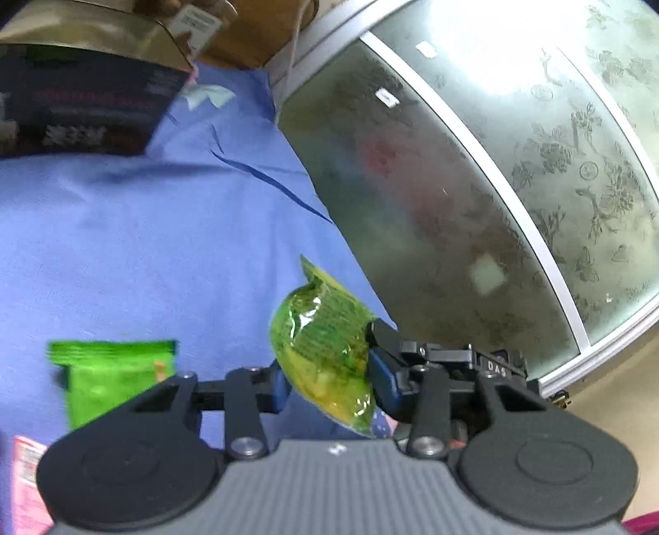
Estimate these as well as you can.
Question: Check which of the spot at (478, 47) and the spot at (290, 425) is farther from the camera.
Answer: spot at (478, 47)

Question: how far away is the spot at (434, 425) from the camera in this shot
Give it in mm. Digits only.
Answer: 66

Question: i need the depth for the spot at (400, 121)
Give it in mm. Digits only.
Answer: 442

